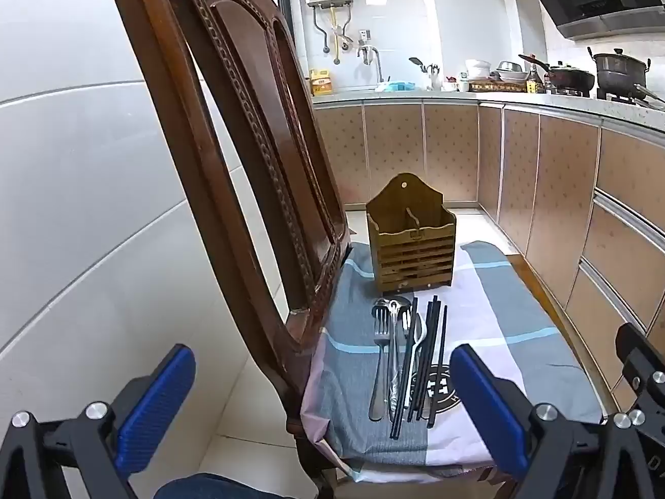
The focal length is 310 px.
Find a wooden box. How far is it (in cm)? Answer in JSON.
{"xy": [412, 233], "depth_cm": 49.1}
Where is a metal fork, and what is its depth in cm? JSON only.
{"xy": [381, 314], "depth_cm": 50.0}
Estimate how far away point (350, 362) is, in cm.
42.0
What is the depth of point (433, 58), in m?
1.823
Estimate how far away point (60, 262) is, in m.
0.355
